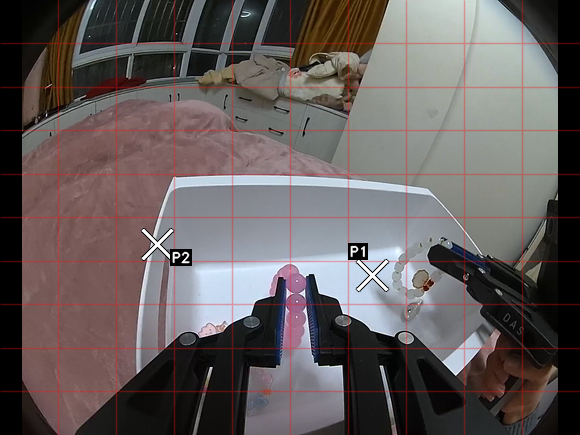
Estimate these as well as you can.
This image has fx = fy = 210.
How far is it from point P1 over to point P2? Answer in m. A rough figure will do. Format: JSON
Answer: {"answer_m": 0.23}
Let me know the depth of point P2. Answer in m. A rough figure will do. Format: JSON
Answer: {"answer_m": 0.10}
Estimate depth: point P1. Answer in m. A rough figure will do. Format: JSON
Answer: {"answer_m": 0.24}
